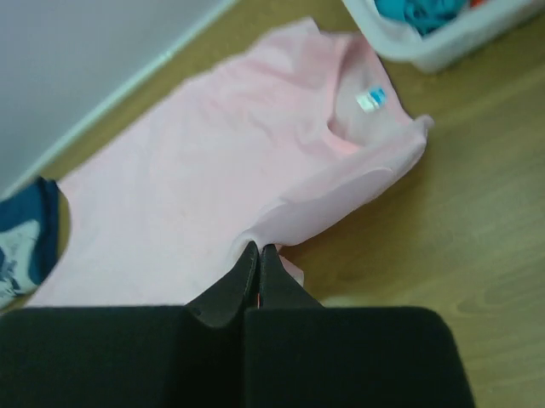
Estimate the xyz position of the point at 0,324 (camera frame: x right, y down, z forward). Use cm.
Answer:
(-2.8, 1.2, 3.4)

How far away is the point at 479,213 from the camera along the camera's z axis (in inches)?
11.97

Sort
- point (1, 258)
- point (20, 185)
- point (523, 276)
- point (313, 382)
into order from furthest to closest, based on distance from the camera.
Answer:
point (20, 185) > point (1, 258) > point (523, 276) > point (313, 382)

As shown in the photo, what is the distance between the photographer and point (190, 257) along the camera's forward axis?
0.461m

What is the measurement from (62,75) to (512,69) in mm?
644

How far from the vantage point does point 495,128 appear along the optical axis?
1.018ft

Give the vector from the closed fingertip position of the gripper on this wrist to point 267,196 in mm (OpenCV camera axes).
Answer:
(-3, -31, 268)

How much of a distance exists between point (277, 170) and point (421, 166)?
0.549ft

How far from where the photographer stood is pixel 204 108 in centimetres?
50.0

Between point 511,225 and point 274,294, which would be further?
point 511,225

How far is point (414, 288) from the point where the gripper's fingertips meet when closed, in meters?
0.228

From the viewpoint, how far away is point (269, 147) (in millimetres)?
431

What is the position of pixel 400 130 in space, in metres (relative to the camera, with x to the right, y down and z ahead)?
(0.123, -0.074, 0.325)

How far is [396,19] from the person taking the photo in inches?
11.37

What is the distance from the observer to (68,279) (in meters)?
0.590

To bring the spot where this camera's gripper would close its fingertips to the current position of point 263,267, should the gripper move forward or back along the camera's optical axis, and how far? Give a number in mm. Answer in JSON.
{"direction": "back", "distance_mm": 38}

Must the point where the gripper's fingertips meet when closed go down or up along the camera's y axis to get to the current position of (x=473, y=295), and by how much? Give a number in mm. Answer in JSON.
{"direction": "down", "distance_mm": 60}

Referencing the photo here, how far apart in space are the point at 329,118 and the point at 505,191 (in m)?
0.195

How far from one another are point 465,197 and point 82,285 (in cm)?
58.7

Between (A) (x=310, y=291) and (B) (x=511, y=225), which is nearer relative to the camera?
(B) (x=511, y=225)

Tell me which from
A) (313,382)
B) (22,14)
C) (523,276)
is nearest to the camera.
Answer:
(313,382)

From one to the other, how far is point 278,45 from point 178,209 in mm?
268

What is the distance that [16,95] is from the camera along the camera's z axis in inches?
22.48

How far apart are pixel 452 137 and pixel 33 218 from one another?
714 millimetres

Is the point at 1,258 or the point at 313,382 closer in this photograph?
the point at 313,382

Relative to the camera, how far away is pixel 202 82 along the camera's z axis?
0.507 m

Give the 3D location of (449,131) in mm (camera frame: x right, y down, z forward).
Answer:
(173, -74, 329)
